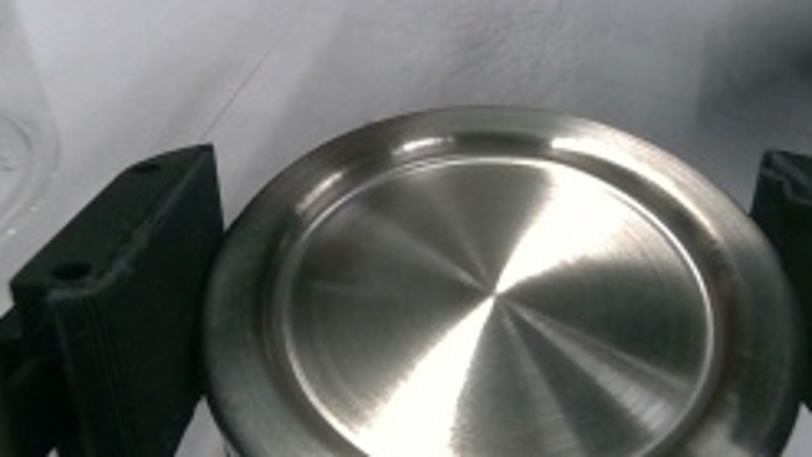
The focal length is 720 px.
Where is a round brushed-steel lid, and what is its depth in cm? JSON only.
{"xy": [501, 317], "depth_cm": 8.6}
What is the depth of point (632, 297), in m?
0.088
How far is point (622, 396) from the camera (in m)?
0.079
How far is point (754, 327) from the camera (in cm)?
8.4
